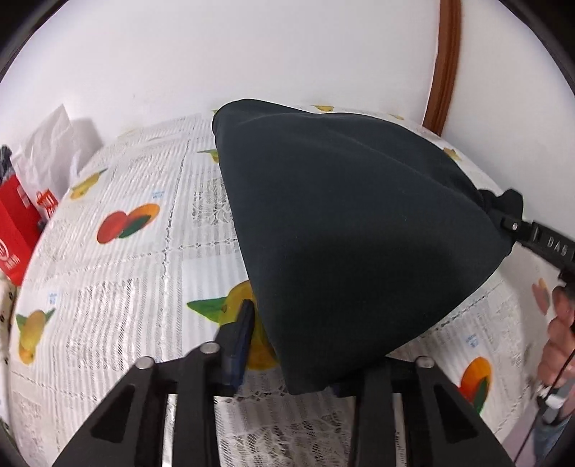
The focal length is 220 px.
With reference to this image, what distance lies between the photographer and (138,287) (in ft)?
0.489

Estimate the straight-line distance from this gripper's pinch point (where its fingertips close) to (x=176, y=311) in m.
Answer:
0.078

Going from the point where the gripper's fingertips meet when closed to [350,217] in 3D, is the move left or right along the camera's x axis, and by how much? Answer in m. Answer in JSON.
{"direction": "right", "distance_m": 0.029}

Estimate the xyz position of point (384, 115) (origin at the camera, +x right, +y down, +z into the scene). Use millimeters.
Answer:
(291, -379, 505)

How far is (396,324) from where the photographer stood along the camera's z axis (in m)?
0.073

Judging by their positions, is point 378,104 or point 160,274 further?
point 378,104

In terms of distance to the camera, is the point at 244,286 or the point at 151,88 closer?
the point at 244,286

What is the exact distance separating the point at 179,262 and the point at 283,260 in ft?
0.382

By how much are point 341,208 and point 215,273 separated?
4.31 inches

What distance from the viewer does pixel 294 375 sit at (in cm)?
7.6

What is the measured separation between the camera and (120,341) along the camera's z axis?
118mm

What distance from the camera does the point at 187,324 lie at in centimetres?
13.5

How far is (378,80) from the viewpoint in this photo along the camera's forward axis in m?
0.447

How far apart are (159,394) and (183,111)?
22.21 inches

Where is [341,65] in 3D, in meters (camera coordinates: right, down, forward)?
(0.148, -0.465, 0.408)

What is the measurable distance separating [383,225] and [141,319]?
0.168 m

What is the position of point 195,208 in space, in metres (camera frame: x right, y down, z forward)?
(-0.090, -0.040, 0.212)

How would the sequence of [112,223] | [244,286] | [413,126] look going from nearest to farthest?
[244,286] → [112,223] → [413,126]

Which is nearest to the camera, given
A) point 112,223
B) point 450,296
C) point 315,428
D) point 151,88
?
point 450,296

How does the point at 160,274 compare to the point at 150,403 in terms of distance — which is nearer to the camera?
the point at 150,403

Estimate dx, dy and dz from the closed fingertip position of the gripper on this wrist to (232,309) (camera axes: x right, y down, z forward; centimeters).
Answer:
(-3.5, 0.8, 1.4)

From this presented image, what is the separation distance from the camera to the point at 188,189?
0.764 feet

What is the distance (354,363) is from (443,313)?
44mm

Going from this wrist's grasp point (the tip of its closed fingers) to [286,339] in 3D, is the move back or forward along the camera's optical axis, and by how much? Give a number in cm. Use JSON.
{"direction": "back", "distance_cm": 5.2}

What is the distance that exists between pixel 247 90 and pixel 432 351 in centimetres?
58.0

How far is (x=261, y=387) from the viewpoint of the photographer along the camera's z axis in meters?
0.112

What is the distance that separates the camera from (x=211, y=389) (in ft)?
0.199
